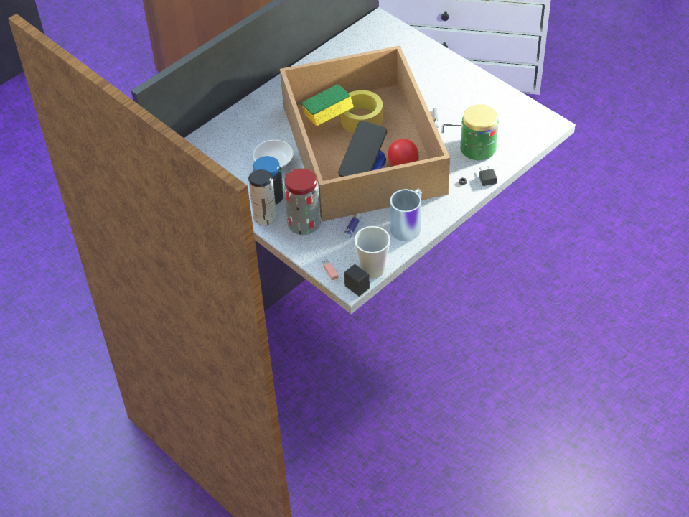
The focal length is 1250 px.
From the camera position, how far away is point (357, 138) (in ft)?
9.495

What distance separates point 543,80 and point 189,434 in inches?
77.08

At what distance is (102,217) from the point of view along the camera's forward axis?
270.4 centimetres

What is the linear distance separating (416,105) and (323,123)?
0.240 m

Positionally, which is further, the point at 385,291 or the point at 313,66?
the point at 385,291

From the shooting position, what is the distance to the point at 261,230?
2815 mm

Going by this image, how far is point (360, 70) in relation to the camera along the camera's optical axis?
119.79 inches

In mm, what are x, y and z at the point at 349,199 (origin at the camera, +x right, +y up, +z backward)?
(10, 131, -2796)

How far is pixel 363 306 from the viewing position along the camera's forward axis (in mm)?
3762

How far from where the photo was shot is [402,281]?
3.822 m

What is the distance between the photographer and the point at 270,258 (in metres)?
3.625

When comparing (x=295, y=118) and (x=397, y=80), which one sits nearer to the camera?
(x=295, y=118)

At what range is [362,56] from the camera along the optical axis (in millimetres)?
3012

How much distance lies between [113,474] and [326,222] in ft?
3.523

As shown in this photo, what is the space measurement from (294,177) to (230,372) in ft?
1.461

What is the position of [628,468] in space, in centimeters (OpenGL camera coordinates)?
(76.9, -56.9, -337.5)

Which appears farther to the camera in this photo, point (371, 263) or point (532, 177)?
point (532, 177)
